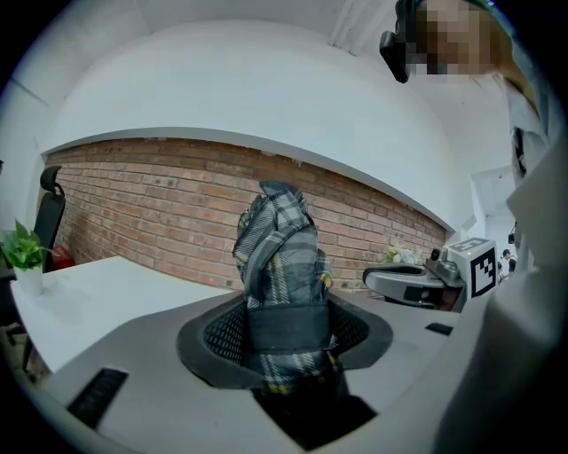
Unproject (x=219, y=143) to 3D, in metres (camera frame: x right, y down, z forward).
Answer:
(-0.333, -0.431, 0.592)

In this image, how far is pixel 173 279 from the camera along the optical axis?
54.8 cm

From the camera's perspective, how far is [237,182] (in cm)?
61.1

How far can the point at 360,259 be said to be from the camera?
0.727 metres

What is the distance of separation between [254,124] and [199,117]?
0.860 ft

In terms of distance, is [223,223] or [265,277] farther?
[223,223]

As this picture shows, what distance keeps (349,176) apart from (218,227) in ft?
2.351

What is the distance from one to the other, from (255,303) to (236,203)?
1.919ft

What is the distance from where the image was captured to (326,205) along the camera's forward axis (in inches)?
27.05

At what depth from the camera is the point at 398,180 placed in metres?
0.627

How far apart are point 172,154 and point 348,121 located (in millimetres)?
958

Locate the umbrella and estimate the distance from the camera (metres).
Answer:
(282, 266), 0.088 metres

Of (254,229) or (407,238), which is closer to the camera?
(254,229)

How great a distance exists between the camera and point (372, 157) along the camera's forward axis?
1.929ft

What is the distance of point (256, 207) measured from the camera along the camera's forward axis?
0.106 meters

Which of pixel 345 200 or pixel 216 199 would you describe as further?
pixel 345 200

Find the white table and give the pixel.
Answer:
(98, 283)

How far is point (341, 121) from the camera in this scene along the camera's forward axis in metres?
0.557

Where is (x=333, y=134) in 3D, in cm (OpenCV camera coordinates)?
(23.7, -44.1, 54.8)
